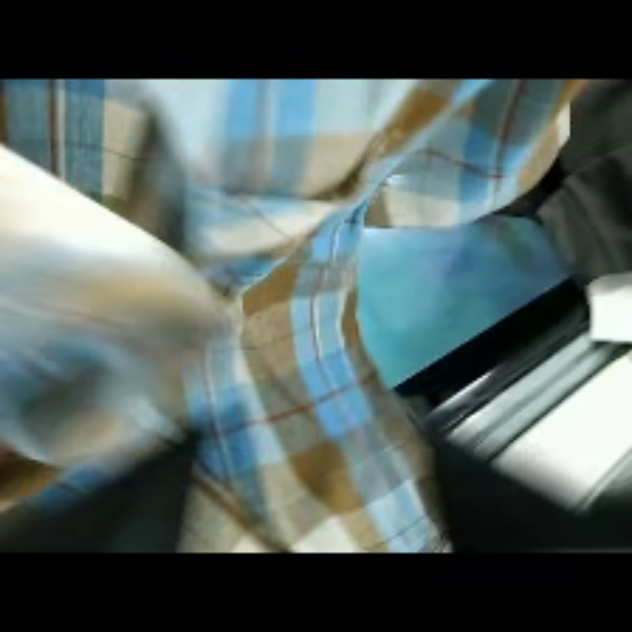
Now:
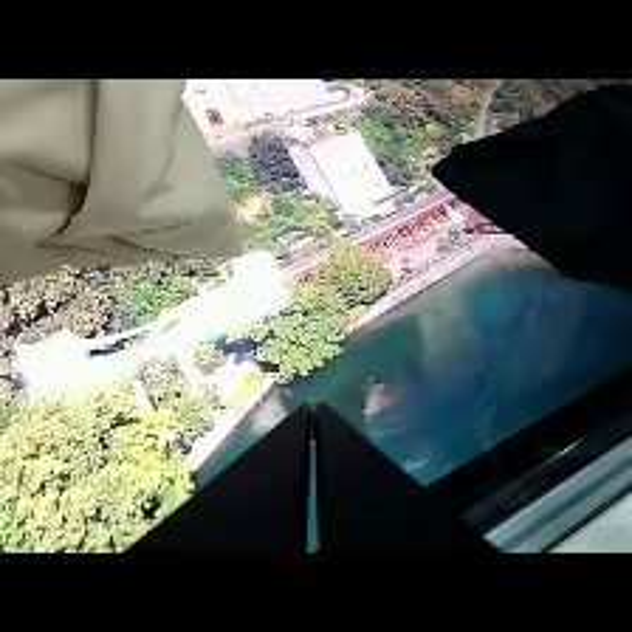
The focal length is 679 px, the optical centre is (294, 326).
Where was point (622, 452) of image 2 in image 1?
[538, 377]
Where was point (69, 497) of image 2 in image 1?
out of view
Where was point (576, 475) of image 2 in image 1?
[497, 399]
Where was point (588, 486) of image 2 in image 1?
[508, 410]
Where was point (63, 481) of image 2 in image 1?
out of view
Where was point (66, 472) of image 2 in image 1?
out of view
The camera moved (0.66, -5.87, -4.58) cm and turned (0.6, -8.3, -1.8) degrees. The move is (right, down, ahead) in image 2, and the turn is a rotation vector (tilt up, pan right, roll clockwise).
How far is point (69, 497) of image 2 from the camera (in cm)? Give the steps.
In image 1: out of view, so can't triangulate
Estimated depth ≈ 48.8 cm
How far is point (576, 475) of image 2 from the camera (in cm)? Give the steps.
In image 1: (497, 399)
Lens distortion: small
Corrected for the turn = (497, 399) rotated by (-0.6, 8.3, 1.8) degrees = (607, 419)
Parallax in y = 419 - 475 = -56 px
Pixels from centre = 419 - 326 = 93 px
Depth = (focal length · move down - pixels from centre · move ahead) / parallax = (679 · (-5.87) - 93 · (-4.58)) / (-56) = (-3985.73 - (-425.94)) / (-56) = -3559.79 / (-56) = 63.6 cm
